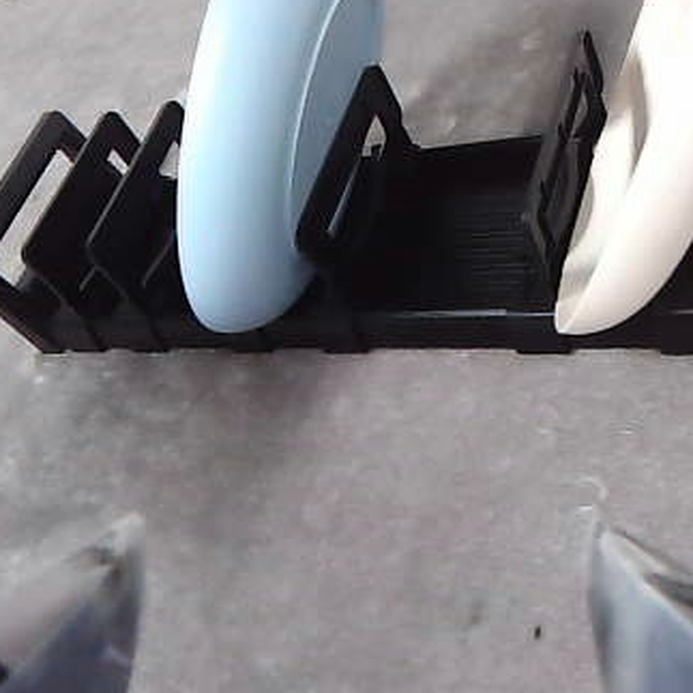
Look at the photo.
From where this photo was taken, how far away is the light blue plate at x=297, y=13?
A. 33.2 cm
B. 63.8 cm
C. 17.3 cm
A
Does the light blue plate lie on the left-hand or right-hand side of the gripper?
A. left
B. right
A
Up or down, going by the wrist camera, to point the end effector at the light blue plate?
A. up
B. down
A
